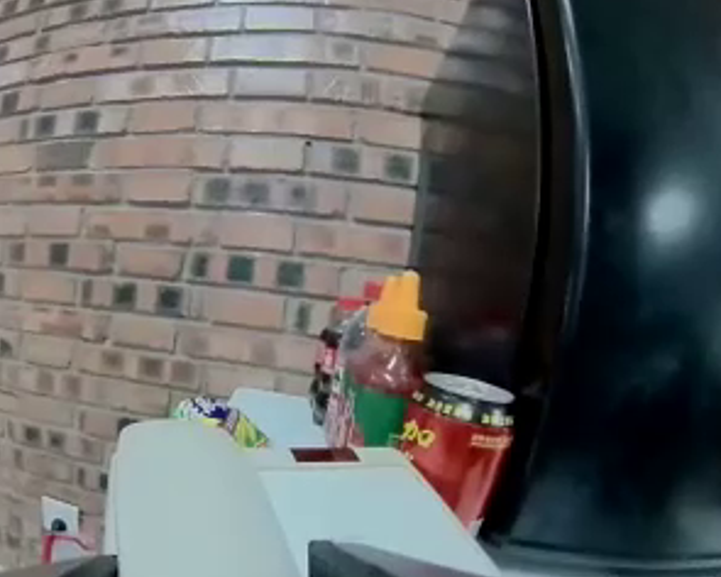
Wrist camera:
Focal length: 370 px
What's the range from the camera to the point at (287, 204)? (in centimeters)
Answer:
Somewhere near 56.8 cm.
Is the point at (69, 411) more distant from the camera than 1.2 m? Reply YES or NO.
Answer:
NO.
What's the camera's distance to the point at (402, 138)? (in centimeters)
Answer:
It's about 60.0 cm away.
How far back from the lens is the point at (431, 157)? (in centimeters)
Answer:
Its depth is about 52.1 cm.
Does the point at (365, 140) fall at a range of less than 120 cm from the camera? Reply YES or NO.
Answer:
YES.
